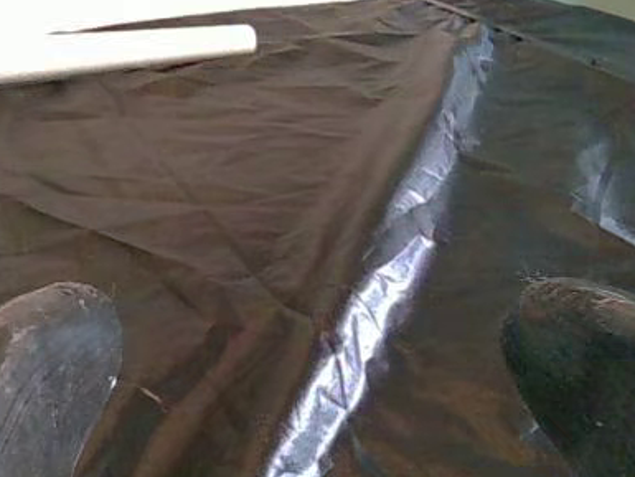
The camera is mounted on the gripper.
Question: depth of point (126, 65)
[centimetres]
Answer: 51.2

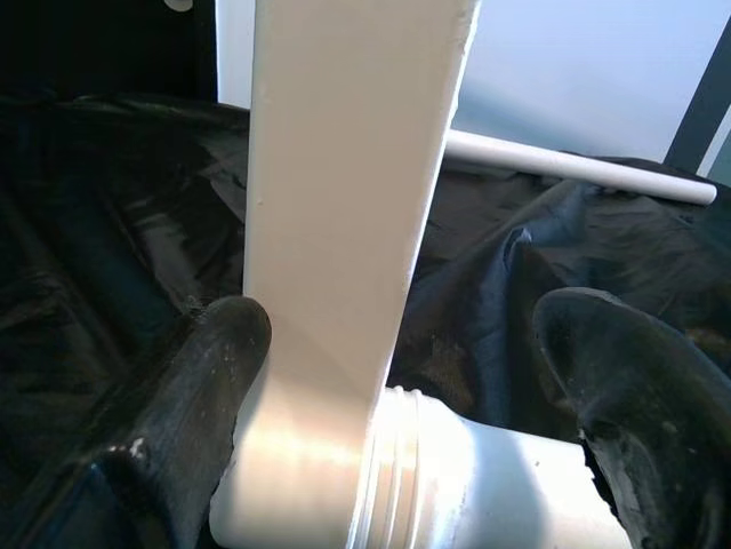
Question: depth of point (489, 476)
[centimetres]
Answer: 11.7

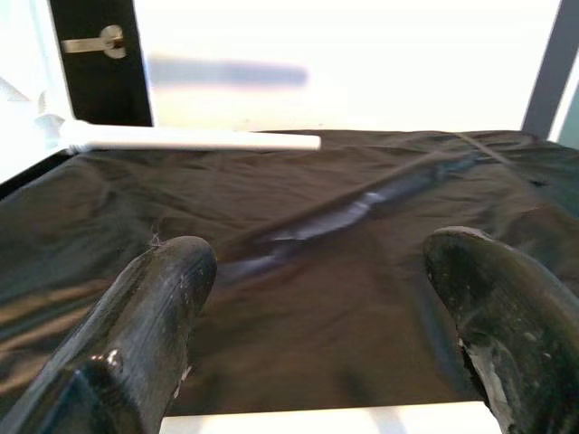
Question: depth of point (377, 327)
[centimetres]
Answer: 22.2

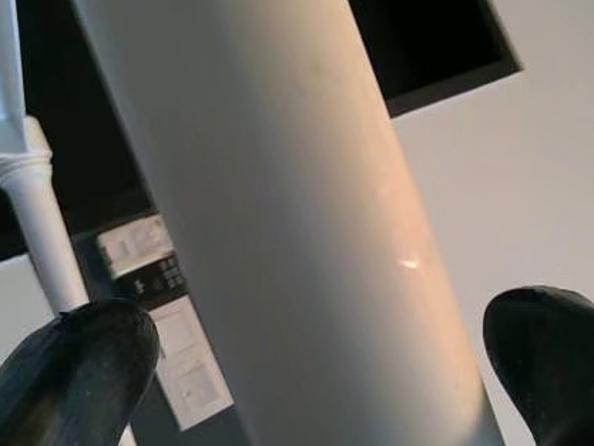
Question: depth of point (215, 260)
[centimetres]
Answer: 8.0

